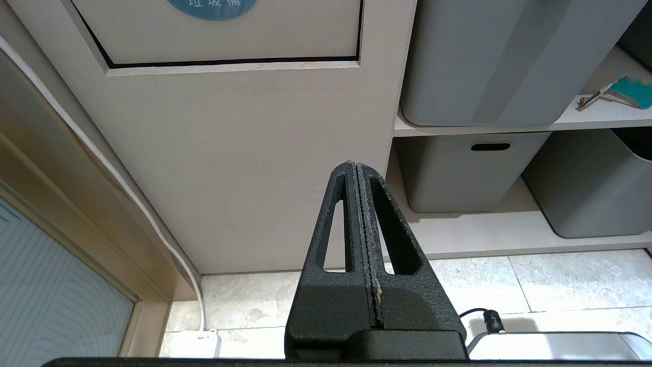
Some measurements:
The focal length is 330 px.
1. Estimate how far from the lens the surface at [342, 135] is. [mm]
460 millimetres.
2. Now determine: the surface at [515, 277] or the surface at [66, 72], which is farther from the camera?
The surface at [515, 277].
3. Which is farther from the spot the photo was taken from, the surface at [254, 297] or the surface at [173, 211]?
The surface at [254, 297].
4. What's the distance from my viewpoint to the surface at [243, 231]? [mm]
630 millimetres.
